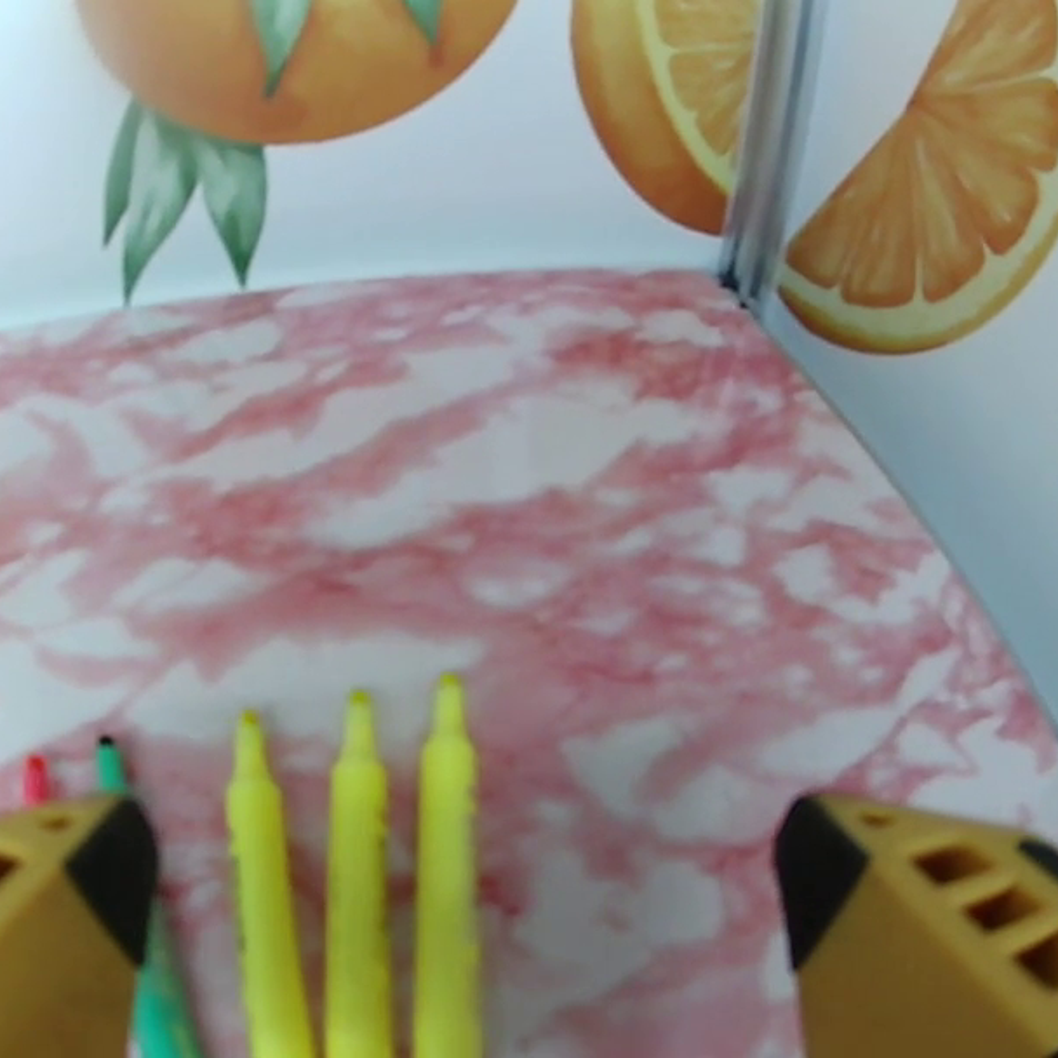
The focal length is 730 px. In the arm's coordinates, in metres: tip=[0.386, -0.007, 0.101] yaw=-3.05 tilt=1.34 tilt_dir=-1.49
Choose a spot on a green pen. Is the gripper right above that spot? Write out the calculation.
Green pen: pixel (164, 1034)
Where the gripper would land: (468, 972)
Offset right in the image ≈ -0.072 m
Offset up in the image ≈ -0.026 m
Image right, in the arm's axes = (cos(yaw), sin(yaw)) = (cos(-3.05), sin(-3.05)) = (-0.996, -0.091)
Image up, in the arm's axes = (-sin(yaw), cos(yaw)) = (0.091, -0.996)
Move = offset right × image right + offset up × image up = -0.072 × (-0.996, -0.091) + (-0.026) × (0.091, -0.996) = (0.069, 0.032) m
Target = tip + move = (0.386, -0.007) + (0.069, 0.032) = (0.455, 0.025) m
Length of the move = √(0.069² + 0.032²) = 0.076 m
Lined up (within 0.02 m)? 0.076 ≥ 0.02, so no
